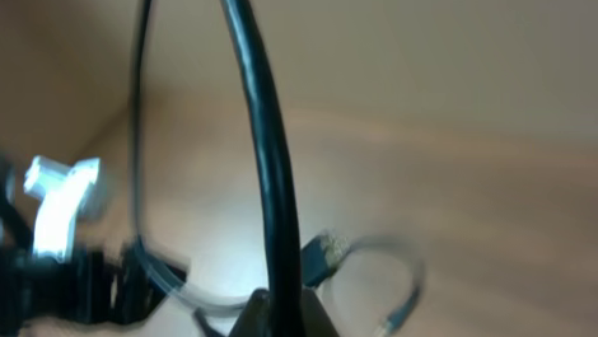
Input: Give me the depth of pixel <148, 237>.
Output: 71.7cm
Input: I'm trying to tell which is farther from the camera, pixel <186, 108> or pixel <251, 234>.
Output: Pixel <186, 108>
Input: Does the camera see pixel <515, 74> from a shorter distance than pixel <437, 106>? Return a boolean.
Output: True
